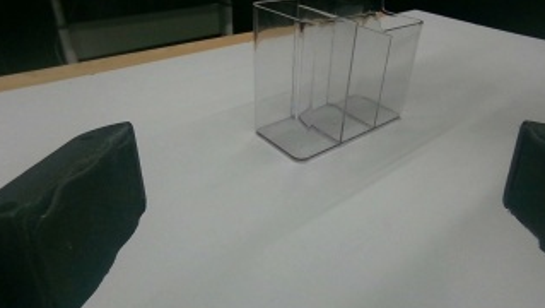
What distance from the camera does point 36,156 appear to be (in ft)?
0.921

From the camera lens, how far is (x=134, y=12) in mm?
1817

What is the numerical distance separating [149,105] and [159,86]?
0.043 m

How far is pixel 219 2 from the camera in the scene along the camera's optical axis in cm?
209.2

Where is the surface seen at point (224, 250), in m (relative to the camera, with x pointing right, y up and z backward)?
(-0.026, -0.053, -0.205)

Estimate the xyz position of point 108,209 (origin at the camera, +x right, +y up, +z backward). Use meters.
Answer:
(-0.032, -0.011, -0.075)

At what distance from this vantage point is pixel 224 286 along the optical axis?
18.6 centimetres

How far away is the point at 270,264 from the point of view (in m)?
0.198

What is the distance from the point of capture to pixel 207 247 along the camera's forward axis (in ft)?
0.681

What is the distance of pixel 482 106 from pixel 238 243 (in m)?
0.292

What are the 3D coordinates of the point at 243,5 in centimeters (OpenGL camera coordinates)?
(-16.4, 85.1, -213.5)

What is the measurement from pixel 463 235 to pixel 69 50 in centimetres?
186.5

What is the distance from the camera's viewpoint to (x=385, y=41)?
0.873ft

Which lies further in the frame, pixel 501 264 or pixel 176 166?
pixel 176 166

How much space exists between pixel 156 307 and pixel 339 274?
9.0cm

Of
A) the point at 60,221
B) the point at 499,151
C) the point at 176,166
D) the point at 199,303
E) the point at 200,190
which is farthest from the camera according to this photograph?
the point at 499,151

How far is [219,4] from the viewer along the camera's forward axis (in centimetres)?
209.4

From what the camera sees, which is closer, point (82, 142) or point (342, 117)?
point (82, 142)

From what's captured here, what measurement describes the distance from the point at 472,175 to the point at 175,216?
0.210 m

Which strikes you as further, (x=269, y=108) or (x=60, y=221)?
(x=269, y=108)

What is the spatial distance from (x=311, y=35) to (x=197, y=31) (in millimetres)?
1965

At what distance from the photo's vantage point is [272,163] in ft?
0.903

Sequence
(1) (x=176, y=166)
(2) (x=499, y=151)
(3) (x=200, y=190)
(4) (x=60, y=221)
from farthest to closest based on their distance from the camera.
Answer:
(2) (x=499, y=151) > (1) (x=176, y=166) > (3) (x=200, y=190) > (4) (x=60, y=221)
